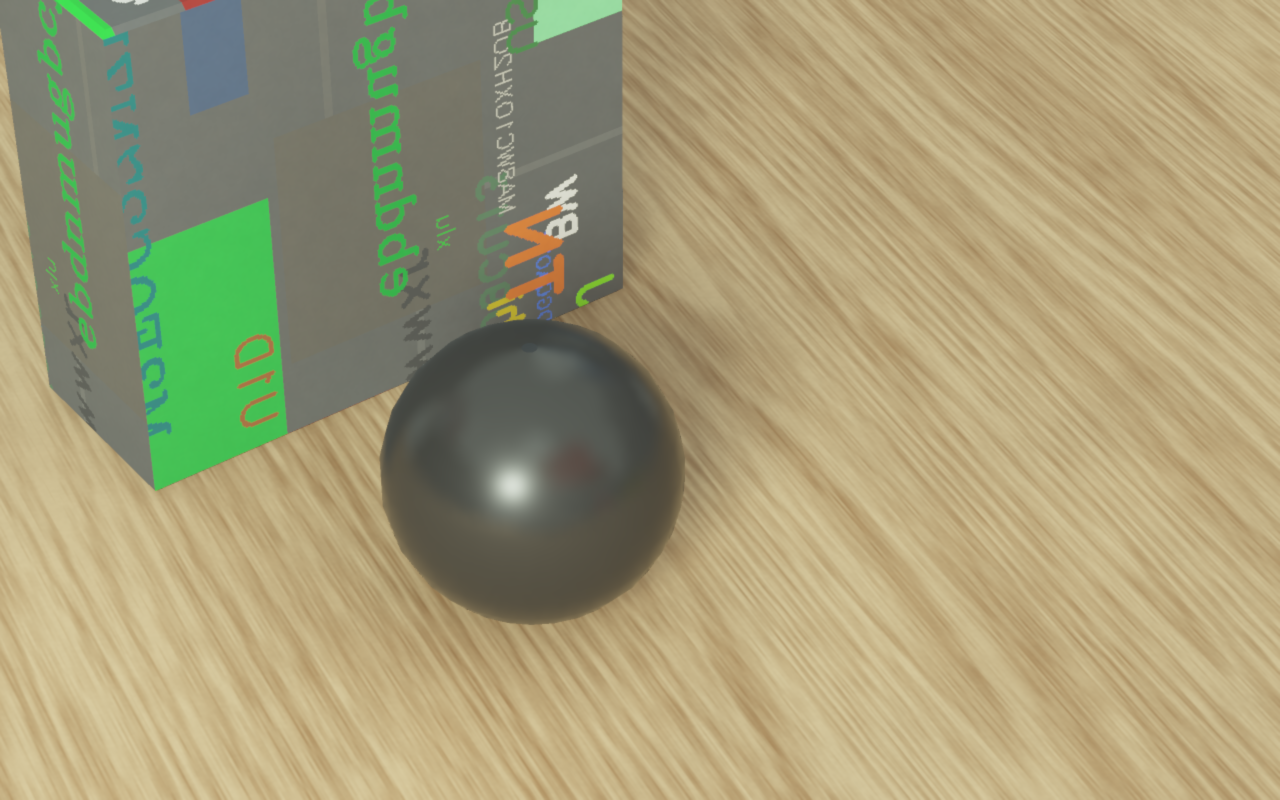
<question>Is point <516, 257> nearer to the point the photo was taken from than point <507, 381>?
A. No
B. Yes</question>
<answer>A. No</answer>
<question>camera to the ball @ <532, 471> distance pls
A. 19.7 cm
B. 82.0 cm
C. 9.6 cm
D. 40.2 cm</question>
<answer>D. 40.2 cm</answer>
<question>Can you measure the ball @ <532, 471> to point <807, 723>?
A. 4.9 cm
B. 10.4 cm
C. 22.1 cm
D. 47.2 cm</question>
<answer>A. 4.9 cm</answer>
